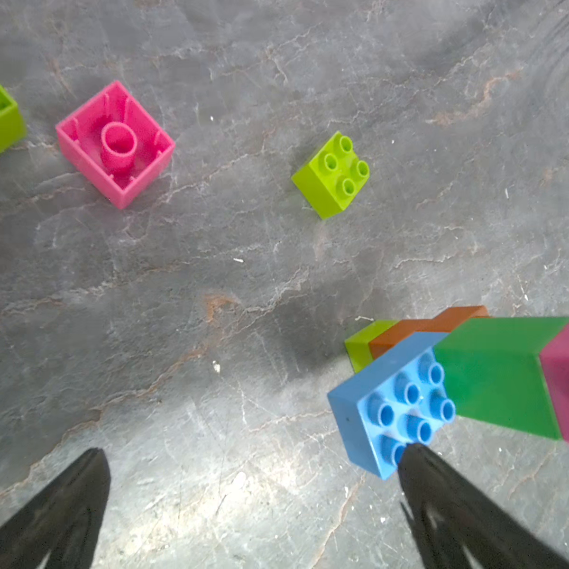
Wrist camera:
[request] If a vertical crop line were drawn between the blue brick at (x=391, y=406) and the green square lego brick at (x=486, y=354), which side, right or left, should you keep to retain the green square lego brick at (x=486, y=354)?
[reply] Right
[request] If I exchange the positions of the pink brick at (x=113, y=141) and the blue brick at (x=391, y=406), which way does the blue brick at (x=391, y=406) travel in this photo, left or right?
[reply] Left
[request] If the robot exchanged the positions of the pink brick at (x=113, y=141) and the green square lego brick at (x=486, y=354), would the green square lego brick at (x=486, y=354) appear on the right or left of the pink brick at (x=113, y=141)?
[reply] Left
